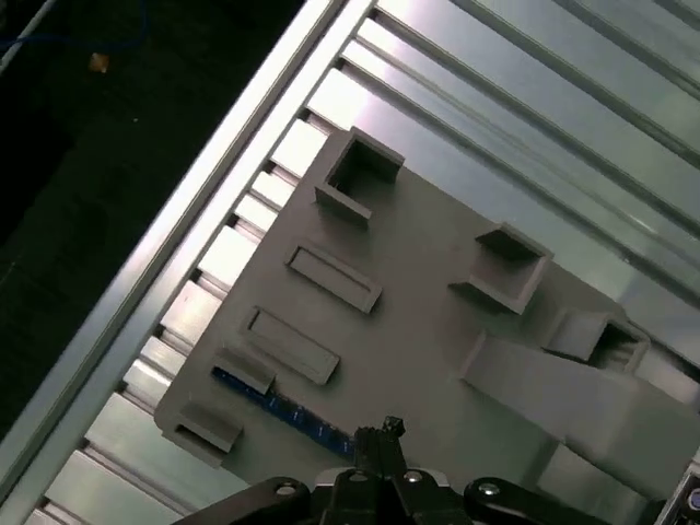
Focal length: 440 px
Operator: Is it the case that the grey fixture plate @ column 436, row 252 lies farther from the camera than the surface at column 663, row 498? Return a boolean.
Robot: true
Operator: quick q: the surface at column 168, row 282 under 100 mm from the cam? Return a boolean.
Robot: false
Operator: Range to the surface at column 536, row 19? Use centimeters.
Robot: 27.8 cm
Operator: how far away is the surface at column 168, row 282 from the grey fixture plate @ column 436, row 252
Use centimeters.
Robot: 16.2 cm
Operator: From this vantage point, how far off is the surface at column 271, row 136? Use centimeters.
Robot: 26.6 cm
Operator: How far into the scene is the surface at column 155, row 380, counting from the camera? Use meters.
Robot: 0.256 m
